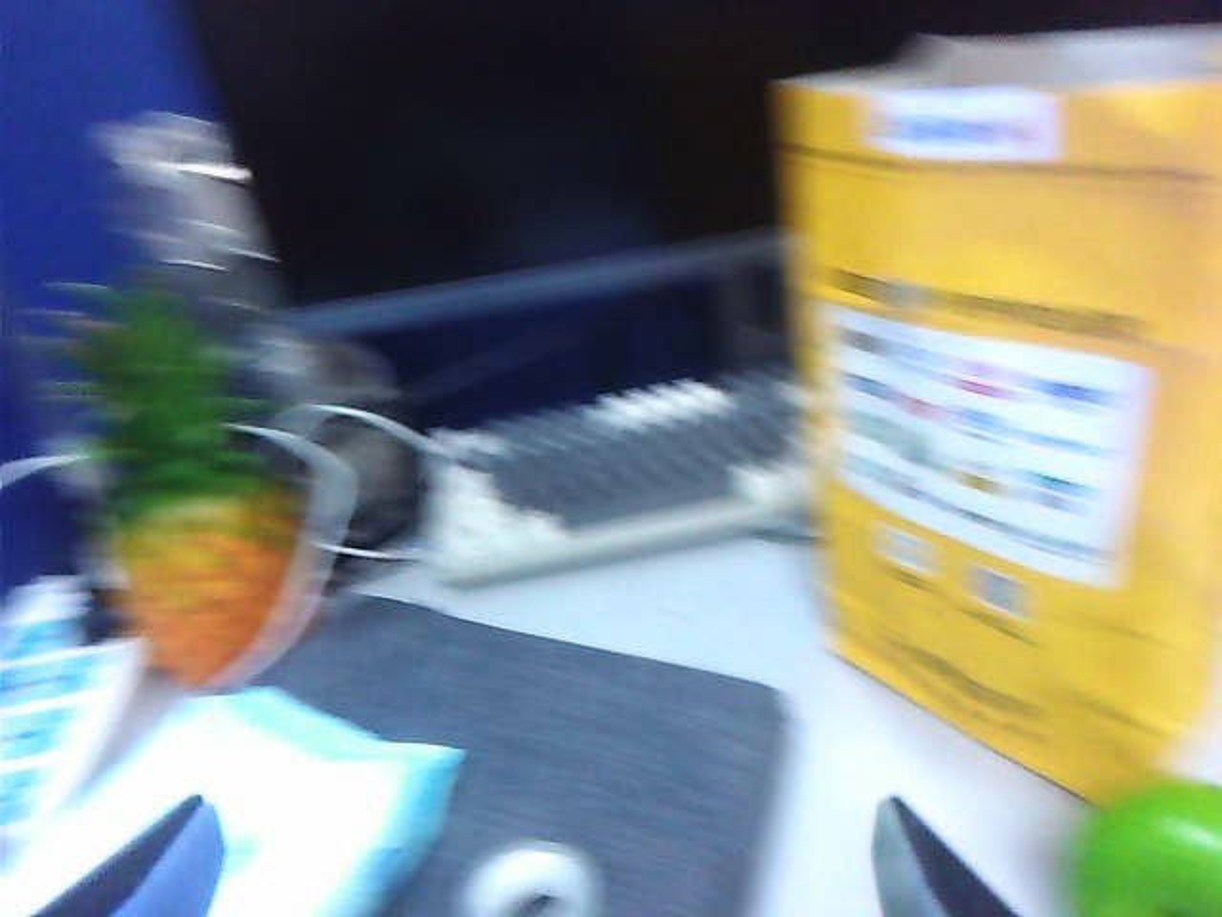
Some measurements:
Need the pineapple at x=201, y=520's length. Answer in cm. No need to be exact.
Estimated 20 centimeters.
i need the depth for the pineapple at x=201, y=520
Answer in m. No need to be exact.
Maybe 0.44 meters.
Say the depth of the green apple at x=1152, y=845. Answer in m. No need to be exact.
I'd estimate 0.26 meters.
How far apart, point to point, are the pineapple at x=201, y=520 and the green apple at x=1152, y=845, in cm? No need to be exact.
Just about 42 centimeters.
